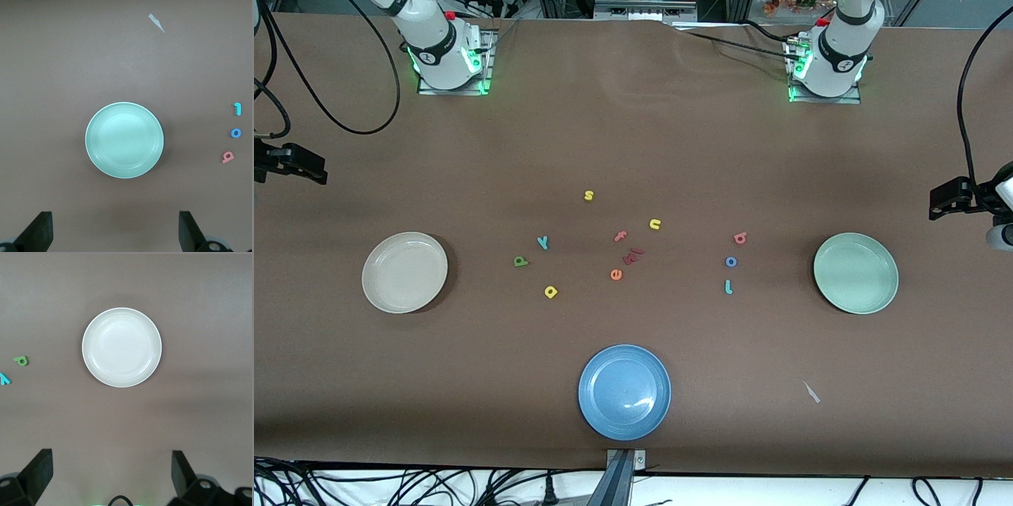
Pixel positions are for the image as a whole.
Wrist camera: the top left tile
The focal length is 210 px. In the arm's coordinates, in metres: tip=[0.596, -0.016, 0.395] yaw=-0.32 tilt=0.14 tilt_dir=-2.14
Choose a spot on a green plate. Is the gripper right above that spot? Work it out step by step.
Green plate: at (124, 140)
Spot straight below the gripper: (131, 124)
Error right in the image: about -0.017 m
Error up in the image: about -0.041 m
Image right, in the arm's axes = (cos(yaw), sin(yaw)) = (cos(-0.32), sin(-0.32)) = (0.949, -0.315)
Image up, in the arm's axes = (-sin(yaw), cos(yaw)) = (0.315, 0.949)
Move = error right * image right + error up * image up = -0.017 * (0.949, -0.315) + (-0.041) * (0.315, 0.949) = (-0.029, -0.034) m
New position = tip + move = (0.596, -0.016) + (-0.029, -0.034) = (0.567, -0.050) m
Length of the move = sqrt((-0.029)^2 + (-0.034)^2) = 0.045 m
Lined up (within 0.02 m)? 0.045 >= 0.02, so no
